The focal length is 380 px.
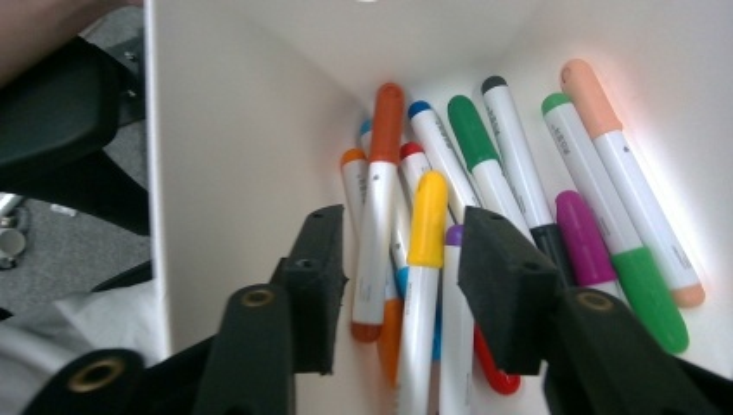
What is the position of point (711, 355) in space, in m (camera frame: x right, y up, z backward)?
(0.155, -0.067, -0.169)

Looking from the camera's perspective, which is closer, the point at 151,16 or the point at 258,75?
the point at 151,16

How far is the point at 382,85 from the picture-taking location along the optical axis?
0.680 feet

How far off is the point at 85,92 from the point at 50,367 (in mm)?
211

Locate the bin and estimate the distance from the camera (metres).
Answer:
(241, 130), 0.122 metres

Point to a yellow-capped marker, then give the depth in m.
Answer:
(424, 234), 0.172 m

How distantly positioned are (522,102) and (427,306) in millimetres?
127

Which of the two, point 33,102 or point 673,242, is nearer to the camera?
point 673,242

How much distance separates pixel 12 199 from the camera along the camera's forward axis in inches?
44.61

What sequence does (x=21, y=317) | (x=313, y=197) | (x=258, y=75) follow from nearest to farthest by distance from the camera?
1. (x=258, y=75)
2. (x=313, y=197)
3. (x=21, y=317)

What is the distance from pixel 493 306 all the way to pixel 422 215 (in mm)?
97

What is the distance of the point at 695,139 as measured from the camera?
0.541 feet

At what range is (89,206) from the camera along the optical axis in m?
0.380

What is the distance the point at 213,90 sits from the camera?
112mm

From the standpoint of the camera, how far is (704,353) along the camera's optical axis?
0.170 metres

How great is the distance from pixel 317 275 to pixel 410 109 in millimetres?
163

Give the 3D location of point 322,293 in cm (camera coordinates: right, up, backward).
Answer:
(-0.9, -1.7, -7.3)

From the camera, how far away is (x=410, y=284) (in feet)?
0.549

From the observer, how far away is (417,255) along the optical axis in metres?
0.170
